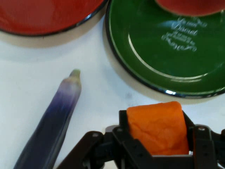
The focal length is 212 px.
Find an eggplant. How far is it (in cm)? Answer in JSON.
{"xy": [56, 120], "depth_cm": 26.5}
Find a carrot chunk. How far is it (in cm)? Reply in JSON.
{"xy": [158, 128], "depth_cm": 15.0}
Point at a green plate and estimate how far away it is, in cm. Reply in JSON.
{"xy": [147, 46], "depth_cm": 31.8}
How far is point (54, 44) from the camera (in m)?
0.330
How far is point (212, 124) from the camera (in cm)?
28.8
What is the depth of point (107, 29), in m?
0.300
